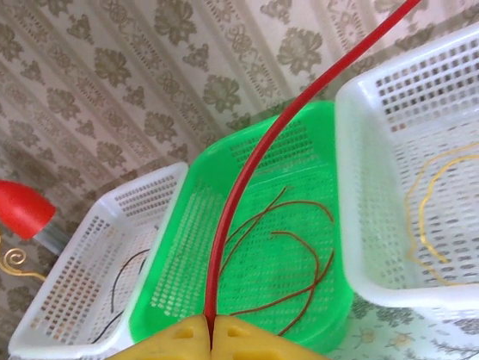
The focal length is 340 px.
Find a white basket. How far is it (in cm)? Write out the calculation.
Location: (67, 316)
Endpoints: (60, 358), (176, 163)
Size in the image = √((176 - 60)² + (358 - 163)²) = 227 px
Real size ≈ 35.3 cm
Depth = focal length × real size / size in the image = 340 × 35.3 / 227 = 52.9 cm
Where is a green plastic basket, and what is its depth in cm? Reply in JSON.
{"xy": [269, 267], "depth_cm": 45.8}
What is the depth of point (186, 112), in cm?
61.1
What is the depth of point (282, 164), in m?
0.572
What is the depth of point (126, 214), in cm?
72.6
